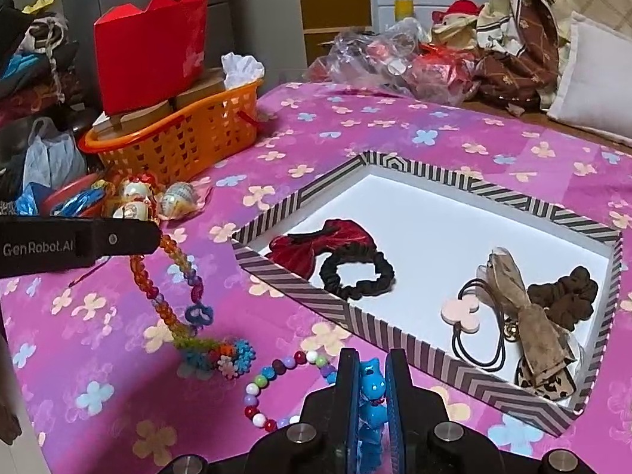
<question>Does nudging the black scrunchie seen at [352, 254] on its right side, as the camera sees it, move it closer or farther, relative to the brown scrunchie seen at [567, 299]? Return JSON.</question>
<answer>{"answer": "farther"}</answer>
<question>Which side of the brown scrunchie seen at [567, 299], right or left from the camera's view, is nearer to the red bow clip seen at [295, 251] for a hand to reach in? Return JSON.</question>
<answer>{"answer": "left"}</answer>
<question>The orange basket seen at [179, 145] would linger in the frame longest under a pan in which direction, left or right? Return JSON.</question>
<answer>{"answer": "left"}</answer>
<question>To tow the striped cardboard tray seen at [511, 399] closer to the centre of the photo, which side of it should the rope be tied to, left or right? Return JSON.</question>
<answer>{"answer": "left"}</answer>
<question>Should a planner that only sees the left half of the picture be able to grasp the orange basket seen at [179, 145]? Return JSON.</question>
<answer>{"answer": "yes"}</answer>
